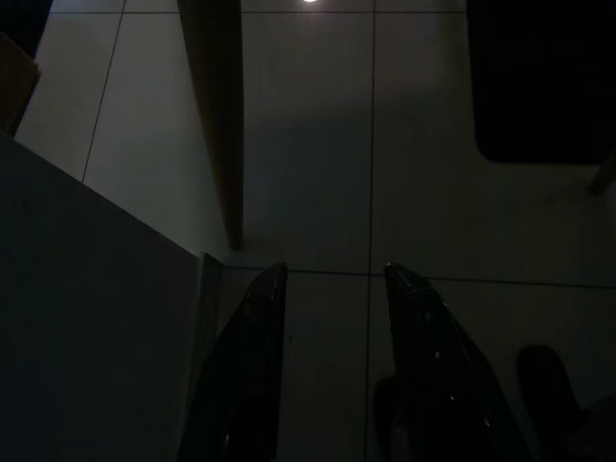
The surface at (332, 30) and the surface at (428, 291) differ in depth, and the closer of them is the surface at (428, 291).
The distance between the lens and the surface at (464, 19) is 0.844 metres.
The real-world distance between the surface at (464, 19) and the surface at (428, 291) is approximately 0.951 metres.
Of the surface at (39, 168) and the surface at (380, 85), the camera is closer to the surface at (39, 168).
